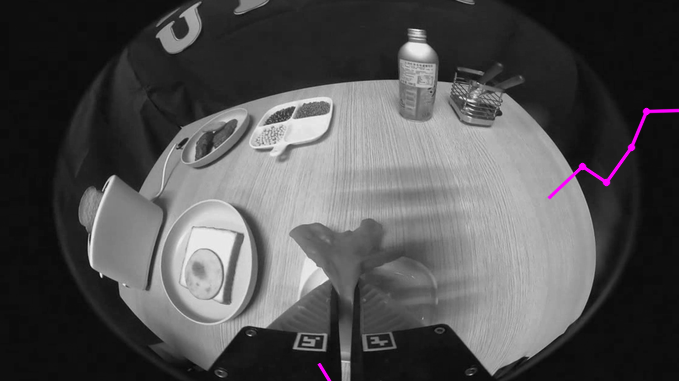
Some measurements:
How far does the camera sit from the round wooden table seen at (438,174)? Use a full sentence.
From the lens, the round wooden table seen at (438,174) is about 0.239 m away.

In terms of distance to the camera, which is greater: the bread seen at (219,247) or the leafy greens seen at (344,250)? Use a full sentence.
Of the bread seen at (219,247) and the leafy greens seen at (344,250), the one farther from the camera is the bread.

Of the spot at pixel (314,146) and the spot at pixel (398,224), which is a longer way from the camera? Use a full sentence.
Of the two, the spot at pixel (314,146) and the spot at pixel (398,224), the farther is the spot at pixel (314,146).

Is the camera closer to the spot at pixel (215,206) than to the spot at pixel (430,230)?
Nope

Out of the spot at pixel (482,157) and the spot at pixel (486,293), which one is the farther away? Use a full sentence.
When the spot at pixel (482,157) and the spot at pixel (486,293) are compared by camera distance, the farther is the spot at pixel (482,157).

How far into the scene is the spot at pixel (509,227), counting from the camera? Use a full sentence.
From the viewpoint of this photo, the spot at pixel (509,227) is 0.174 m away.

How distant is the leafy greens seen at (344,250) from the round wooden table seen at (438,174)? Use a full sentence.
The straight-line distance between the round wooden table seen at (438,174) and the leafy greens seen at (344,250) is 0.171 m.

